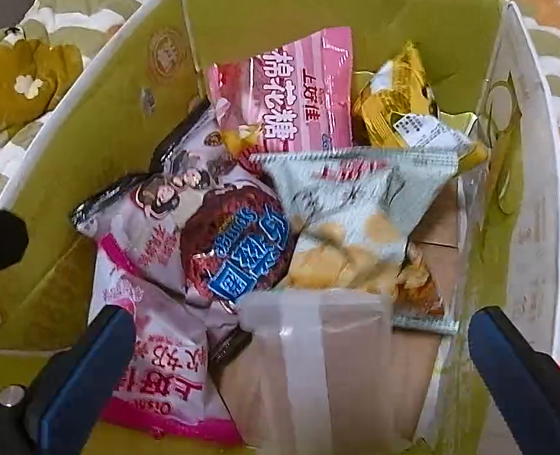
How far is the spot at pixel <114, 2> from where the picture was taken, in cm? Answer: 74.7 centimeters
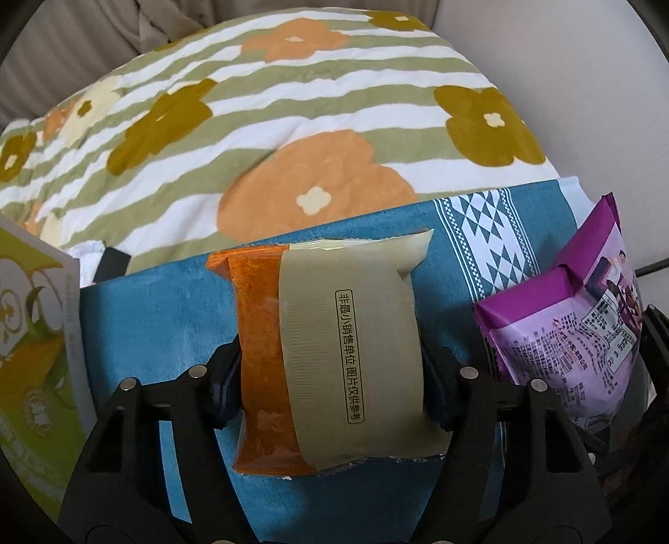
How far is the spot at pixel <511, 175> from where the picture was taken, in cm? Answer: 37.2 centimeters
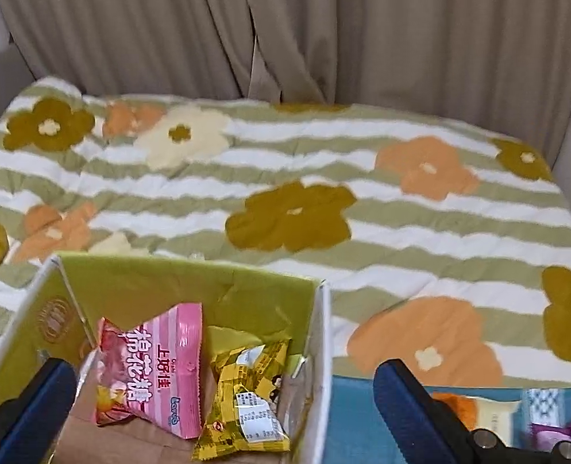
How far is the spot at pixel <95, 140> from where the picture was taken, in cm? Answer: 92.9 centimeters
